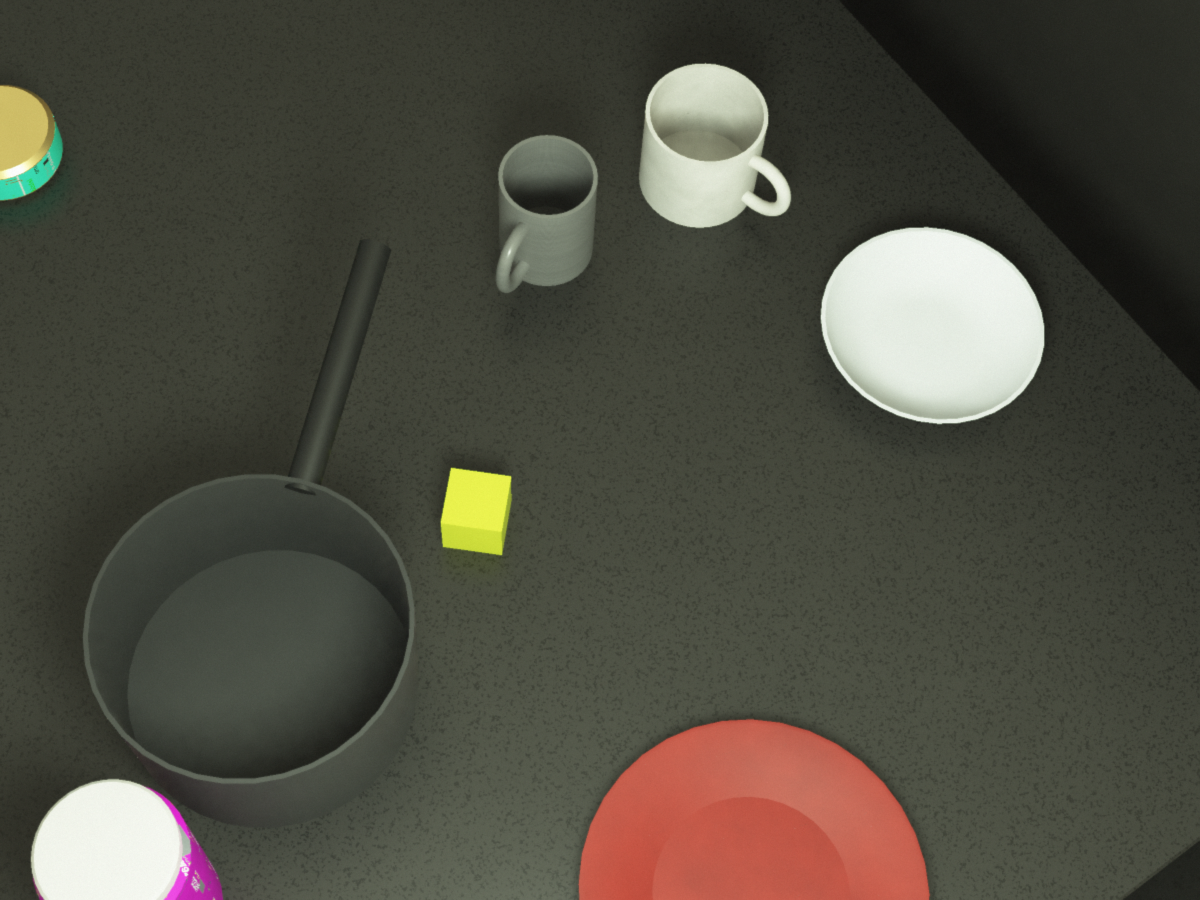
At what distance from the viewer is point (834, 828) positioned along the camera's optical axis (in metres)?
1.21

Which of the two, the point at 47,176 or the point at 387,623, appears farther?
the point at 47,176

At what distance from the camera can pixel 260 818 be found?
1176 mm

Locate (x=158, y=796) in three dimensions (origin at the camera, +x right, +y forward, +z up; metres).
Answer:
(-0.252, 1.068, -0.198)

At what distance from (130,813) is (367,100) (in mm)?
626

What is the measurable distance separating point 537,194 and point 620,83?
0.14 metres

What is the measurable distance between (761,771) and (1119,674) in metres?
0.26

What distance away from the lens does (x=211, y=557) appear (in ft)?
4.13

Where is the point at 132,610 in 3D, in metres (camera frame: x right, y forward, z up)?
(-0.304, 1.216, -0.104)

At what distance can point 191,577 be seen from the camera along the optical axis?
1266 mm

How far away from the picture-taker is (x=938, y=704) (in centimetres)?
125.3

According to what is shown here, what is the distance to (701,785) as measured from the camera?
3.982ft

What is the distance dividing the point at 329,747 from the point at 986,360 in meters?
0.55

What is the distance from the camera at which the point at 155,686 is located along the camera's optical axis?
48.52 inches

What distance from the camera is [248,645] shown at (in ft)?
4.09

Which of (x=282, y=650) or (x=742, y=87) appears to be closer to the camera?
(x=282, y=650)

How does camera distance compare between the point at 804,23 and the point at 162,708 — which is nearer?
the point at 162,708

